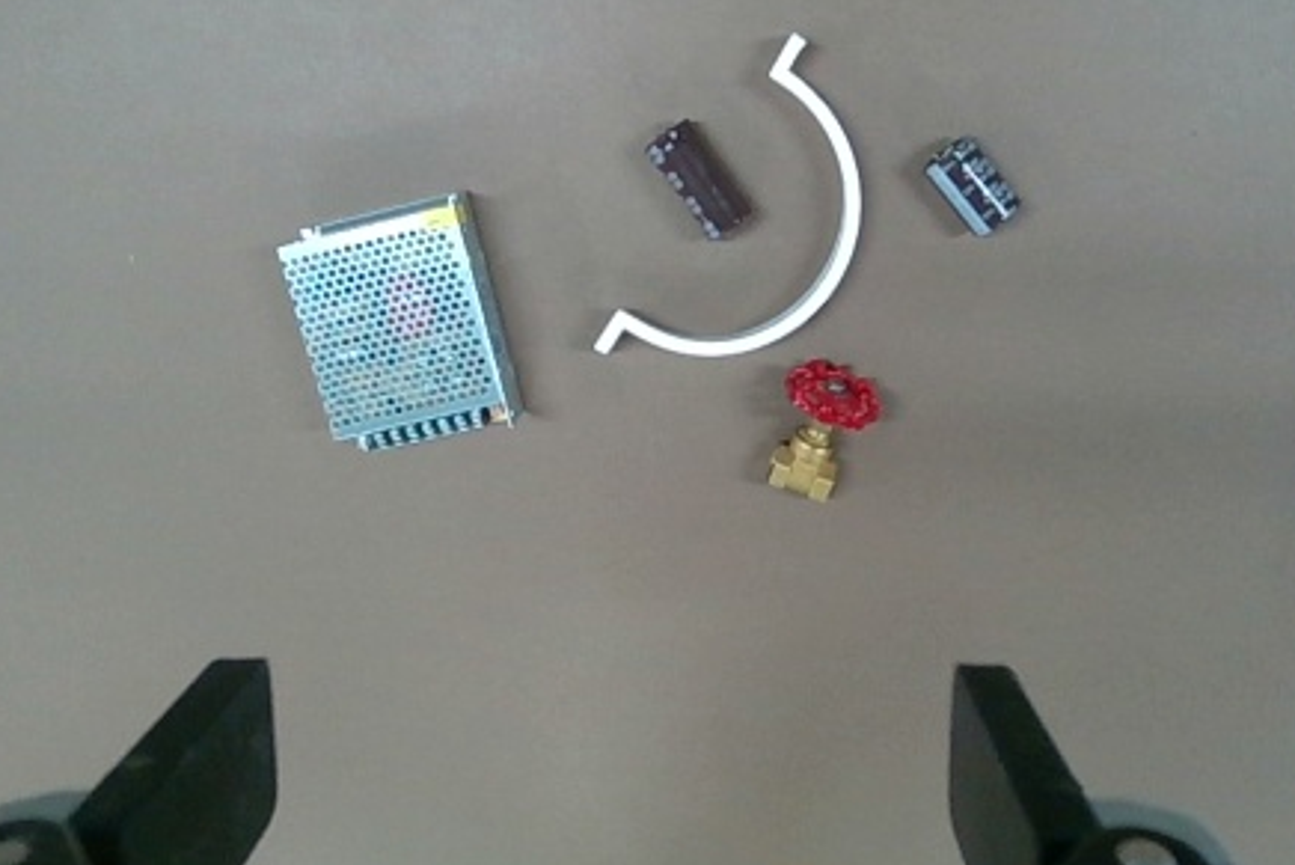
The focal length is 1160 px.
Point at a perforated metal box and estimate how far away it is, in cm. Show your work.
Position in the image: (393, 295)
Endpoints: (371, 216), (428, 437)
Size in pixels = sqrt((428 - 371)^2 + (437 - 216)^2) = 228 px
Physical size: about 12.4 cm
Depth = focal length * physical size / size in pixels = 1160 * 12.4 / 228 = 63.1 cm
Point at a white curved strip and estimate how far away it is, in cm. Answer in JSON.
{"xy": [782, 72], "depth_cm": 59.8}
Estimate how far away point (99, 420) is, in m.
0.671
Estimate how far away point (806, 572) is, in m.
0.664
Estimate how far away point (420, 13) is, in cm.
62.5
